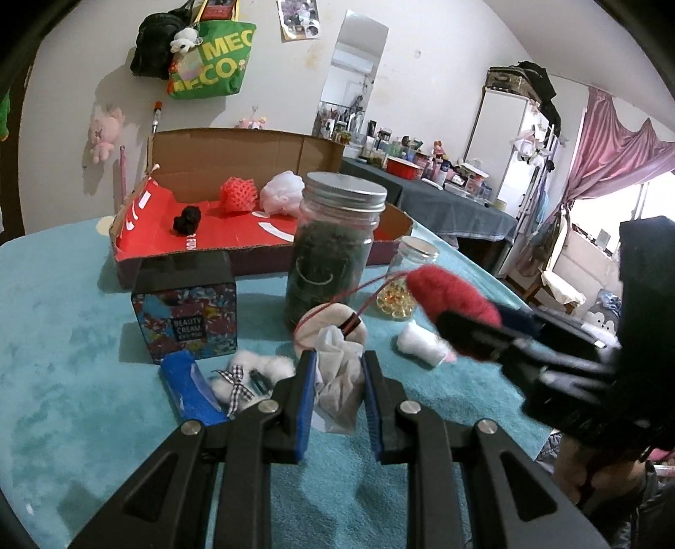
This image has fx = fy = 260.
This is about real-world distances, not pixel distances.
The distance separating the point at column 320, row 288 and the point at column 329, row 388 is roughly 8 centimeters.
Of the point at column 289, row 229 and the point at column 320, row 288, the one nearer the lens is the point at column 320, row 288.
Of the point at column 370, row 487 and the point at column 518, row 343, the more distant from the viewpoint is the point at column 370, row 487.
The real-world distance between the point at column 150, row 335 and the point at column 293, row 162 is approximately 42 centimeters.
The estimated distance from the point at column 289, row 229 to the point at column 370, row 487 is 34 centimeters.
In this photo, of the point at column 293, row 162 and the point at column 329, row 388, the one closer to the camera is the point at column 329, row 388.
